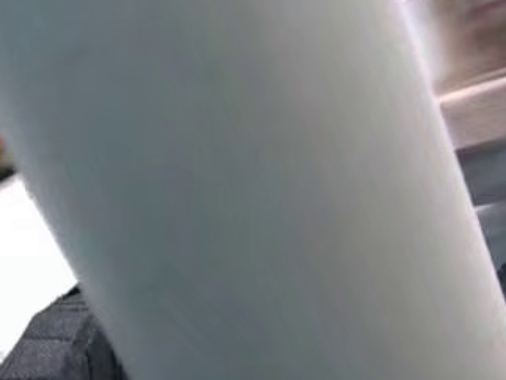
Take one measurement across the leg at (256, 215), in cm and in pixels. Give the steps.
Physical size ~ 4.1 cm
Endpoints: (90, 306), (439, 116)
Size in the image = sqrt((439 - 90)**2 + (306 - 116)**2) = 397 px
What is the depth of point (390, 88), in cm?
6.3
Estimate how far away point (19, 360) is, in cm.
7.4
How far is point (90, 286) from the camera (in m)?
0.06
